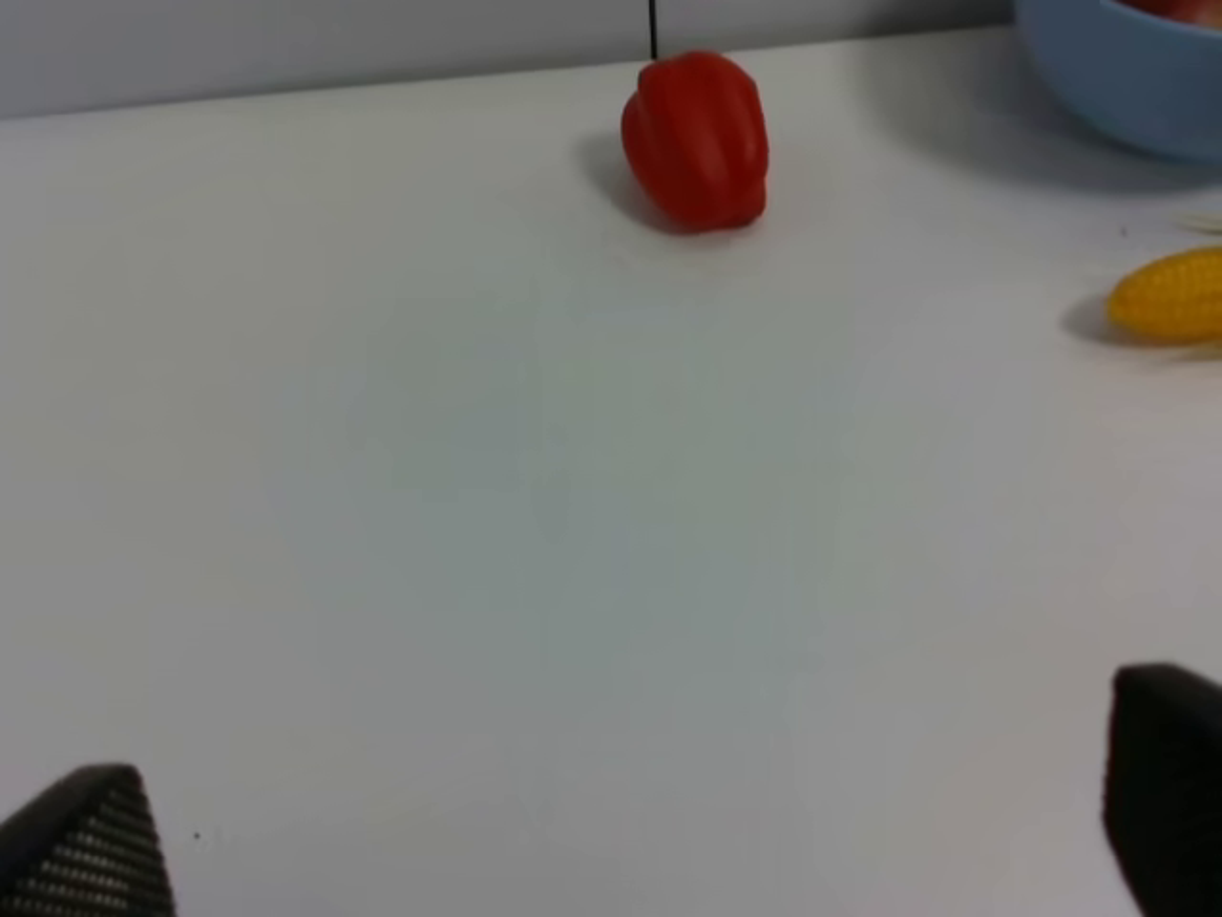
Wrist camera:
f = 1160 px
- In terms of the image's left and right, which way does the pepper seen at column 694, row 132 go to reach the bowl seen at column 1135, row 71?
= right
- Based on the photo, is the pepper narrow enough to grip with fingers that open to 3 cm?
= no
